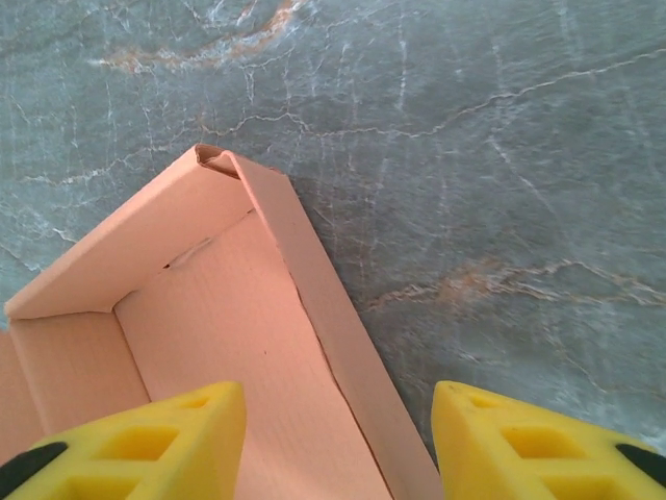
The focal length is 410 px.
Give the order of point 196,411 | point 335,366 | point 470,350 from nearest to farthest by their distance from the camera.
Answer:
1. point 196,411
2. point 335,366
3. point 470,350

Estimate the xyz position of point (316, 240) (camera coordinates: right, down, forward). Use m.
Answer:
(-0.007, -0.002, 0.137)

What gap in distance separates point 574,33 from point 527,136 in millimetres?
30

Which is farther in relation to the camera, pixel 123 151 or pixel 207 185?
pixel 123 151

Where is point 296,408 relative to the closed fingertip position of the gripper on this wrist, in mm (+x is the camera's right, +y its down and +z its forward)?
(-15, 22, 50)

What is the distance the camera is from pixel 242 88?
15.1cm

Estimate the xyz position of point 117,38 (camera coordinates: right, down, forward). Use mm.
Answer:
(-95, -90, 175)

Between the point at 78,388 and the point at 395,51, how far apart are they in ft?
0.535

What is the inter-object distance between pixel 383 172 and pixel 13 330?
14.0cm

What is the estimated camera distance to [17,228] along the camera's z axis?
0.201m

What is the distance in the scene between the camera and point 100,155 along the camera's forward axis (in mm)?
179

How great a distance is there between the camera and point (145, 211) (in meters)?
0.115

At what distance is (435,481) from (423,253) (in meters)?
0.069

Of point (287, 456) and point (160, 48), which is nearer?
point (287, 456)

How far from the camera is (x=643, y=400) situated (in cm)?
10.7

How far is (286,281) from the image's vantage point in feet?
0.473

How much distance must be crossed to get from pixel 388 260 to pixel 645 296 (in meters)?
0.070

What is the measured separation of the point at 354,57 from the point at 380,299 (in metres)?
0.081

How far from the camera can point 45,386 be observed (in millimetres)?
140

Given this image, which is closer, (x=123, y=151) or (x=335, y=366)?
(x=335, y=366)

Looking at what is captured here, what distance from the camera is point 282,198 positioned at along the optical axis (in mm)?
126

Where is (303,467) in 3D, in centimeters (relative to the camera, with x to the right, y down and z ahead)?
(-1.2, 7.8, 14.3)

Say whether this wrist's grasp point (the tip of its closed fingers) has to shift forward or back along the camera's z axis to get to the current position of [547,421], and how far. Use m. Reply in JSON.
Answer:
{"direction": "back", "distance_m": 0.023}

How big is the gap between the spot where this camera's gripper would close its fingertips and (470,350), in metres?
0.050

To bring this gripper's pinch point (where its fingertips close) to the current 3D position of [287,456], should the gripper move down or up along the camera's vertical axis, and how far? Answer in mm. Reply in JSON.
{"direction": "down", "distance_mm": 40}

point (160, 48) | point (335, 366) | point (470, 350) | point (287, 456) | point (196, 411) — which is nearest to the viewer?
point (196, 411)

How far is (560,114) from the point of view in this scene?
11.3 centimetres
